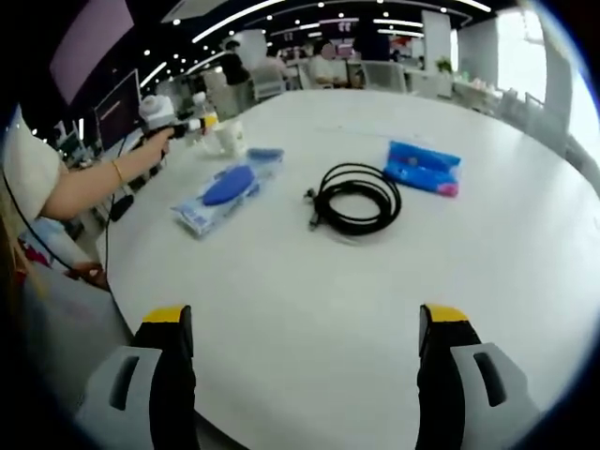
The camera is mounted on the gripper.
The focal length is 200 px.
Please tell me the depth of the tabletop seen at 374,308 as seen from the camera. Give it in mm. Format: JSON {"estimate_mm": 163}
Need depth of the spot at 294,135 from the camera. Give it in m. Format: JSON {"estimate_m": 0.462}
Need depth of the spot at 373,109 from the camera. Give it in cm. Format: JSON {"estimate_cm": 55.0}
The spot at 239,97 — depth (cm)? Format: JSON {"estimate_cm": 295.5}
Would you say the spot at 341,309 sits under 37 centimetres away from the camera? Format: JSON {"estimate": true}
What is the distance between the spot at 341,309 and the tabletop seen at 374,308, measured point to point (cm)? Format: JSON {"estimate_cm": 3.1}
